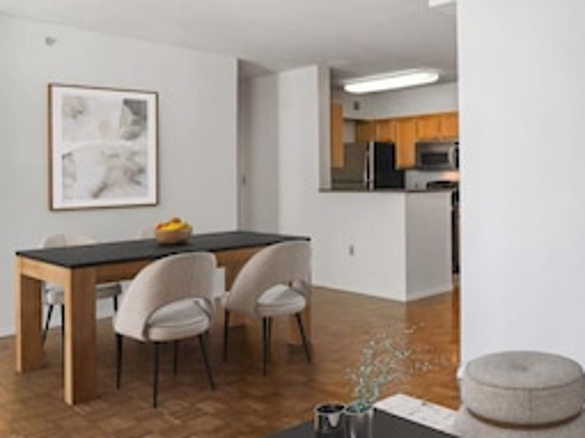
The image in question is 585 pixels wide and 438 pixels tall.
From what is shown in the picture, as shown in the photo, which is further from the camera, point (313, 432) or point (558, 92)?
point (558, 92)

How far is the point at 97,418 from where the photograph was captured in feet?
10.6

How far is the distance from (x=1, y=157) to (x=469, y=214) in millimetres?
3420

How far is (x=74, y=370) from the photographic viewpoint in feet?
11.1

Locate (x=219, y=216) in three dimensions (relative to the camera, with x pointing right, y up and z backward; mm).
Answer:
(-707, 50, -6198)

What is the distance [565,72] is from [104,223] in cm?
378

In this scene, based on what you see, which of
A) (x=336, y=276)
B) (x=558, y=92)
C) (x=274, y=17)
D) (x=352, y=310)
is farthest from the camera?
(x=336, y=276)

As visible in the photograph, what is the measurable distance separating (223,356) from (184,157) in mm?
2245

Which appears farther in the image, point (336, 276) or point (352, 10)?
point (336, 276)

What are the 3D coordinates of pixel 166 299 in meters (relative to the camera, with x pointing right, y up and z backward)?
(-0.65, -0.40, -3.37)

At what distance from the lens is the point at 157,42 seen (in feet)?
18.2

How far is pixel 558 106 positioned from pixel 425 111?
5.29m

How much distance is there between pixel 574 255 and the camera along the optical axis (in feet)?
10.5

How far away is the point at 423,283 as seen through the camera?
6209 millimetres

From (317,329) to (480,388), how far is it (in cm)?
269

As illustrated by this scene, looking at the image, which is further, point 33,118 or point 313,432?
point 33,118

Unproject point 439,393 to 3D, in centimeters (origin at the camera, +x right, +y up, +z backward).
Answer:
(79, -91, -349)

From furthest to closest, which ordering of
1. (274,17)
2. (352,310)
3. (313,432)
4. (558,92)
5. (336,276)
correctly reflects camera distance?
(336,276) > (352,310) > (274,17) > (558,92) > (313,432)

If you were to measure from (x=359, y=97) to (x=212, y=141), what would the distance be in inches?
142

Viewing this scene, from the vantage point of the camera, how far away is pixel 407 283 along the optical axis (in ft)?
19.7

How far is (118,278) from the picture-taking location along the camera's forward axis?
3.58 metres

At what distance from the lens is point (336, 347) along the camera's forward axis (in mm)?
4470

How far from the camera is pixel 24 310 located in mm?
4010
